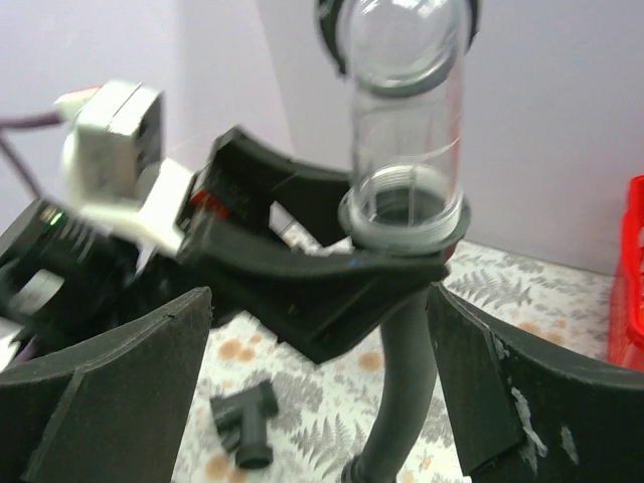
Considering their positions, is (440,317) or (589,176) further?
(589,176)

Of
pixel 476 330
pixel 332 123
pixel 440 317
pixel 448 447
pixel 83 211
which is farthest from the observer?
pixel 332 123

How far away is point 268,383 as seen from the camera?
2.153 feet

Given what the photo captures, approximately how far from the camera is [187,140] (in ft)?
2.552

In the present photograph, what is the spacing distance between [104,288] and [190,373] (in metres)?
0.119

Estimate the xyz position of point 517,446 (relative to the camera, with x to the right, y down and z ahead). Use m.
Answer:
(0.040, 0.041, 0.081)

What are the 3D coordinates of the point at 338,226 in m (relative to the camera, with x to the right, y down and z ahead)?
(0.011, -0.013, 0.263)

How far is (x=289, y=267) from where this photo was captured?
17.5 centimetres

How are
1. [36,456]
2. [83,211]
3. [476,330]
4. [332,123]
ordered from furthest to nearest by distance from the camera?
[332,123] → [83,211] → [476,330] → [36,456]

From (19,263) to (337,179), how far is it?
17.1 cm

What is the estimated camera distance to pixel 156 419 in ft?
0.334

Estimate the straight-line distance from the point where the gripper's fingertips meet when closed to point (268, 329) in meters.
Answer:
0.052

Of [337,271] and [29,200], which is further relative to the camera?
[29,200]

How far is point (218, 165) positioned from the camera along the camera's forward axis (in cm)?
22.0

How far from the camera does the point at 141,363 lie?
0.306 ft

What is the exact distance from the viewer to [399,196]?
7.12 inches

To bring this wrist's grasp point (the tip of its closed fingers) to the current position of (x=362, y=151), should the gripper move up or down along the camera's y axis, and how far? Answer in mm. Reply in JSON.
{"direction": "up", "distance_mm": 62}

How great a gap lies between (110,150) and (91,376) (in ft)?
0.369

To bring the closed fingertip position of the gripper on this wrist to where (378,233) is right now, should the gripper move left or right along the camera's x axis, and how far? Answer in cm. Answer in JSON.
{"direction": "right", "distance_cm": 2.9}

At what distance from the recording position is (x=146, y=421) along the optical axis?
96 millimetres

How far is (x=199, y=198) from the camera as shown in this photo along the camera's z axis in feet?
0.661

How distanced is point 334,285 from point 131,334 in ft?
0.357

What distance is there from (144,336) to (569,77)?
2.362ft

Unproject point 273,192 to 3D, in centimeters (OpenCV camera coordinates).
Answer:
(-3.0, -3.3, 24.5)

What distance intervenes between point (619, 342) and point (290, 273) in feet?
1.831

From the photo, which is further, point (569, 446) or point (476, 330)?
point (476, 330)

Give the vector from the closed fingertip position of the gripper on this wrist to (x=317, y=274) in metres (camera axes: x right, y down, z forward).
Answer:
(-0.001, -0.006, 0.031)
